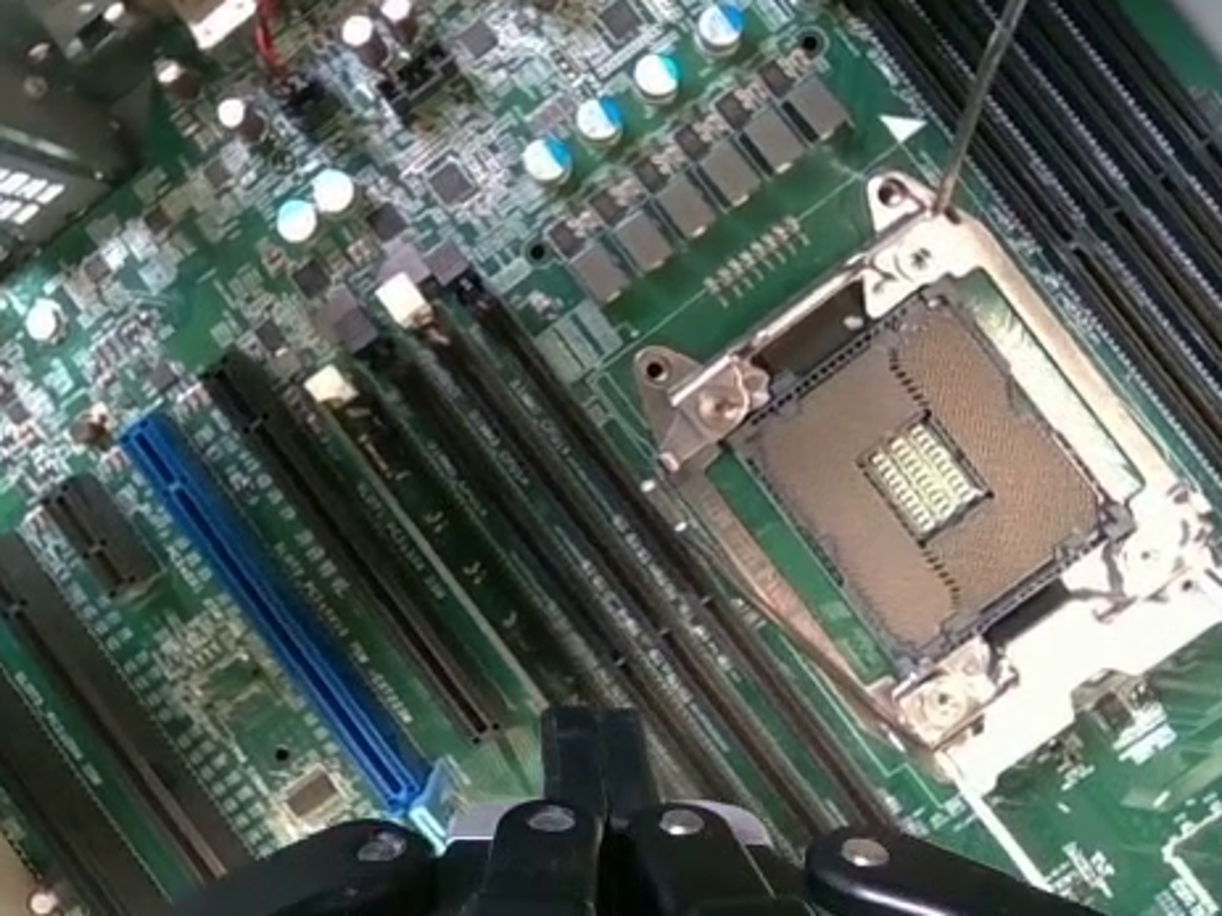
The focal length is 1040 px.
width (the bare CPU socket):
4.8 cm
